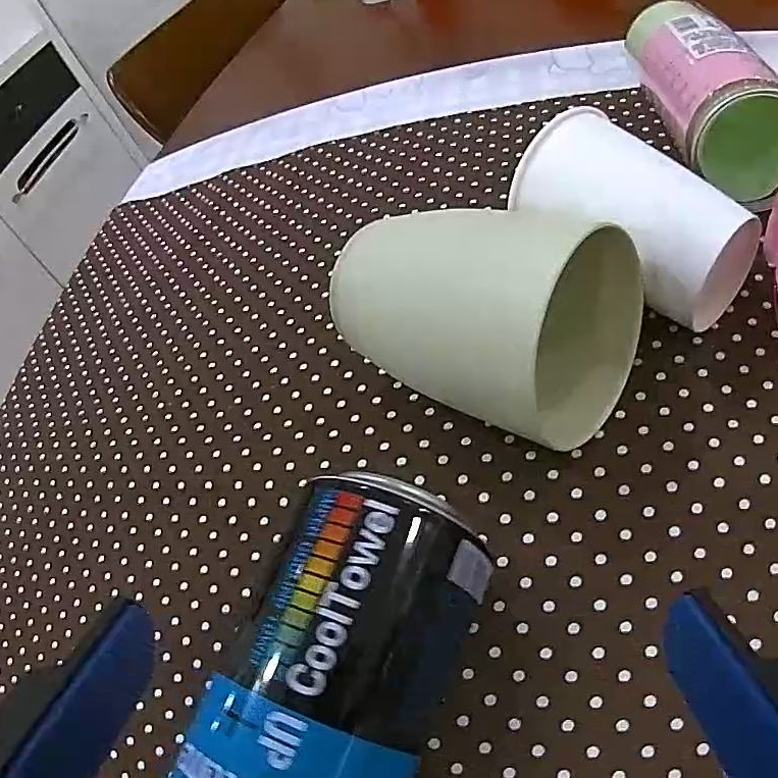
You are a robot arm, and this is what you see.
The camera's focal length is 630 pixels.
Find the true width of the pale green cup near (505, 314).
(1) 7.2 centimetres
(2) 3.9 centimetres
(1)
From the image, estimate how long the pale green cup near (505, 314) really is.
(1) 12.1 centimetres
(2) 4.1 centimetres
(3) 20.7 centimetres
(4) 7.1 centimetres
(1)
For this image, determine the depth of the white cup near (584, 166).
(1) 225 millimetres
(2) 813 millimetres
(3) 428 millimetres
(1)
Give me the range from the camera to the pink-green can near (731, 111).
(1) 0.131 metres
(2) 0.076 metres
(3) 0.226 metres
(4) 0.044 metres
(3)
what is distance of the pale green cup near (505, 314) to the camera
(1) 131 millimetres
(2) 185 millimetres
(2)
